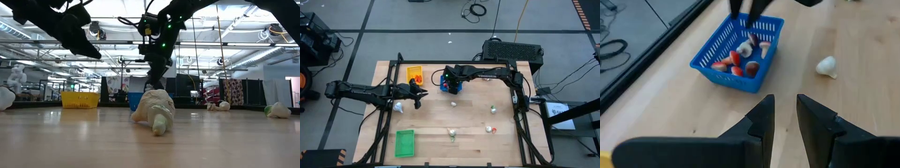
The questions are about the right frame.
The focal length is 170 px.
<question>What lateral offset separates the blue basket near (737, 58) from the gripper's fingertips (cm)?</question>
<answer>6.8 cm to the left</answer>
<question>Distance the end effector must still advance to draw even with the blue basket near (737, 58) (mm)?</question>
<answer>approx. 206 mm</answer>
